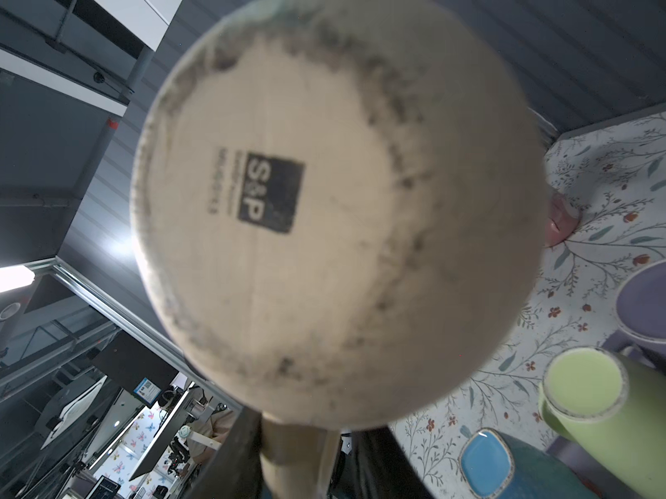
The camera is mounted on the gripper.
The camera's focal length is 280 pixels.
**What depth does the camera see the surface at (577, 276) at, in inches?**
16.5 inches.

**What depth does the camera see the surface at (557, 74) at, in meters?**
0.568 meters.

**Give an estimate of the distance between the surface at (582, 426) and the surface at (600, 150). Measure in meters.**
0.501 meters.

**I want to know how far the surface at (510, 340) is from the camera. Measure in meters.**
0.448 meters.

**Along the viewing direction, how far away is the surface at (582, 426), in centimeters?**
21.8 centimeters.

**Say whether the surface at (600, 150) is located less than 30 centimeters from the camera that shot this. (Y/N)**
N.

